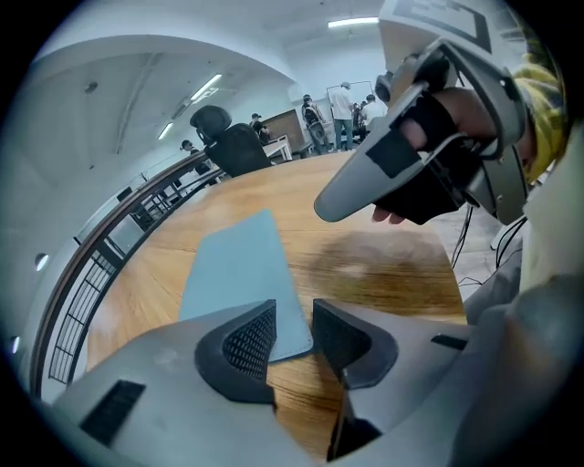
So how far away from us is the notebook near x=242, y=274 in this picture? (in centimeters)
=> Depth: 15.6cm.
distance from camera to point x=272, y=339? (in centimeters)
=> Looks like 10.3cm.
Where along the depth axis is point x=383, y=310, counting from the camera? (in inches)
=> Somewhere near 3.6in.
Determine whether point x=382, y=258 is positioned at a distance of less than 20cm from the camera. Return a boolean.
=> true
